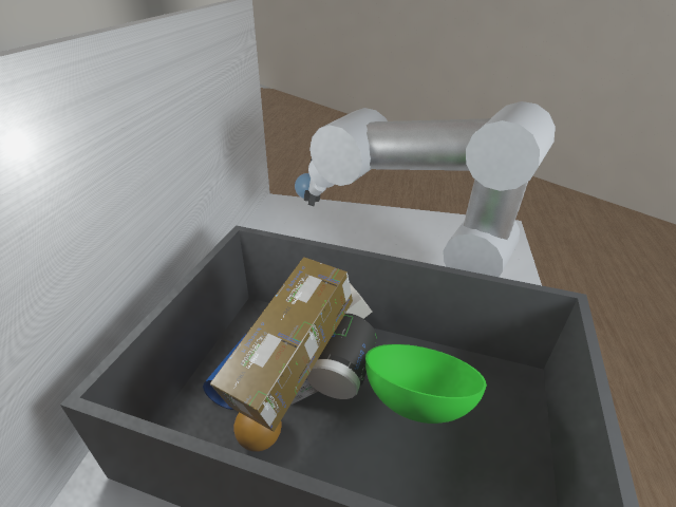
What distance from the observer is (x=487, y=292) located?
66.9 centimetres

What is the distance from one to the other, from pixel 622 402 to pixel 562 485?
4.184ft

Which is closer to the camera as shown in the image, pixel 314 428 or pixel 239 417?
pixel 239 417

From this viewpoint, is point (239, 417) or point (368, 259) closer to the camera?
point (239, 417)

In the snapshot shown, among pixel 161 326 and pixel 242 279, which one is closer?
pixel 161 326

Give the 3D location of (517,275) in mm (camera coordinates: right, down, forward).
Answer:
(408, 49, 941)

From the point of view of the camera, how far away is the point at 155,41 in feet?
2.071

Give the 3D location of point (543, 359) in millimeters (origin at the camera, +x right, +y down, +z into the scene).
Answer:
(353, 183, 711)

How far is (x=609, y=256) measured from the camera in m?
2.283

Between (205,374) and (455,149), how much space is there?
55.4cm

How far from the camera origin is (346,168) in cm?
70.7

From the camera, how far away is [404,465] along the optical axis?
58.4 centimetres

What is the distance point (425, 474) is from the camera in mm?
574

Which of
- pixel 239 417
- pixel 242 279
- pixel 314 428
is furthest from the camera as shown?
pixel 242 279

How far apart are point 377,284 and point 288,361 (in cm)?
29.0

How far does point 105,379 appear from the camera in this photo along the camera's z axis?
50.7 cm

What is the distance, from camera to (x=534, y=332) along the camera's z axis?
68.4 cm

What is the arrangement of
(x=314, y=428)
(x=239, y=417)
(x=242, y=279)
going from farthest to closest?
(x=242, y=279) → (x=314, y=428) → (x=239, y=417)

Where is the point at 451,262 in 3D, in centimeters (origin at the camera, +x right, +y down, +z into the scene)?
(20.7, 1.6, 75.3)

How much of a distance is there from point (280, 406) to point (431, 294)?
0.332 meters

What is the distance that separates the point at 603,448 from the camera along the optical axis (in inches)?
17.74

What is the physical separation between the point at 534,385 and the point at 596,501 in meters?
0.263

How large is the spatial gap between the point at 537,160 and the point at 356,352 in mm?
371
